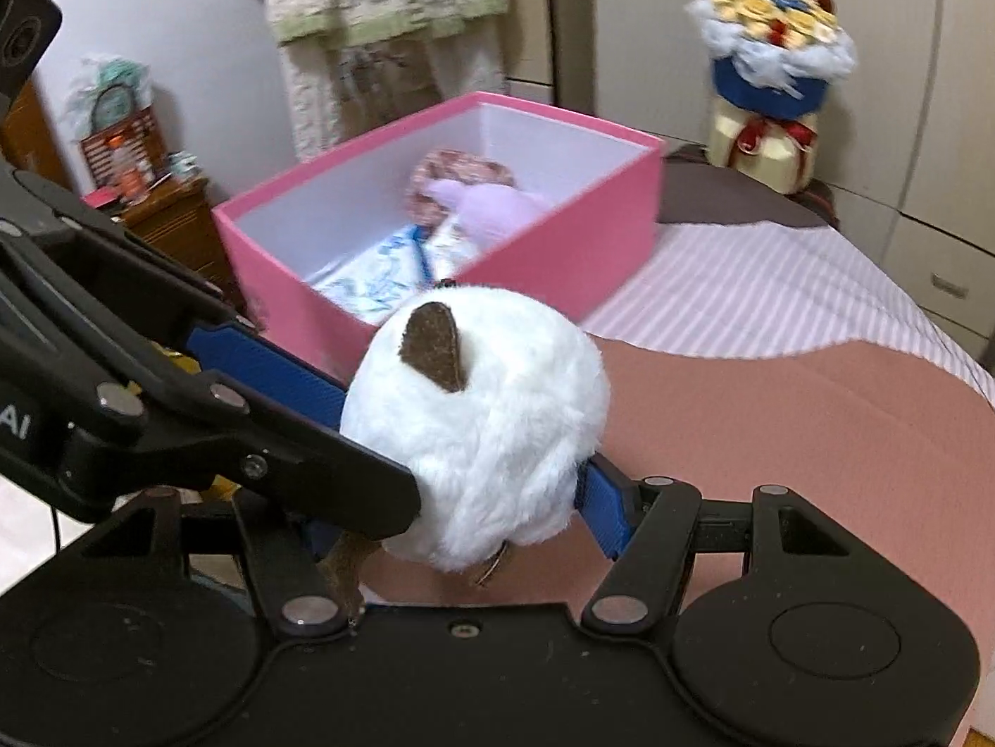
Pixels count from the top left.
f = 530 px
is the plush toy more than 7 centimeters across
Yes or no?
No.
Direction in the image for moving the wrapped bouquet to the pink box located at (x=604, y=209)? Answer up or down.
down
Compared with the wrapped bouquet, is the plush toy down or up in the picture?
down
